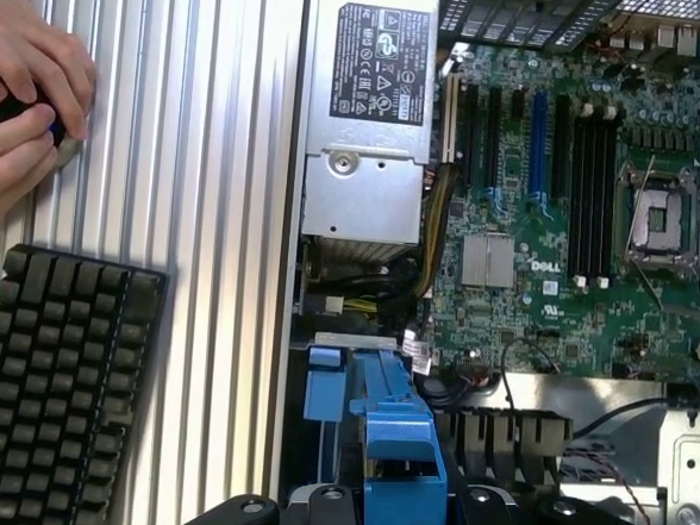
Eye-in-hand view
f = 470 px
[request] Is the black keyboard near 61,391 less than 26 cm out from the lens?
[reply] no
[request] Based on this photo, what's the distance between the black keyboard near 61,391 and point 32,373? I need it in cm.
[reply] Close to 2.6 cm.
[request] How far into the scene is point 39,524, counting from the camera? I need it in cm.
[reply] I'd say 34.7 cm.
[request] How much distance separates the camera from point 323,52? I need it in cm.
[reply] Estimated at 24.9 cm.
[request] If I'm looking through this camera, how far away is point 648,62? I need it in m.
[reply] It's about 0.414 m away.
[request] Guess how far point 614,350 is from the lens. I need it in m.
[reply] It's 0.396 m away.
